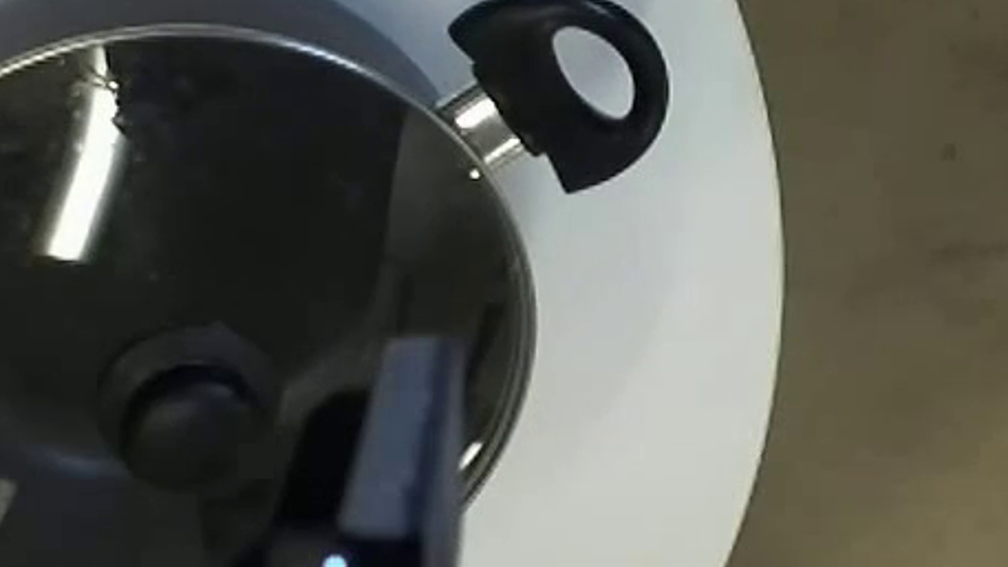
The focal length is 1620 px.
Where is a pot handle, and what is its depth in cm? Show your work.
Pixel: (508, 29)
Edge pixels: (503, 120), (639, 22)
Span in pixels = √((639 - 503)² + (120 - 22)²) = 168 px
Actual span ≈ 5.7 cm
Depth = focal length × actual span / span in pixels = 1620 × 5.7 / 168 = 55.0 cm
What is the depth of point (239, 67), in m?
0.51
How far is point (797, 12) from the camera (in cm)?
159.0
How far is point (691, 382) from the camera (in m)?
0.75
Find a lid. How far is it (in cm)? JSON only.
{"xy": [135, 254], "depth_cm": 52.4}
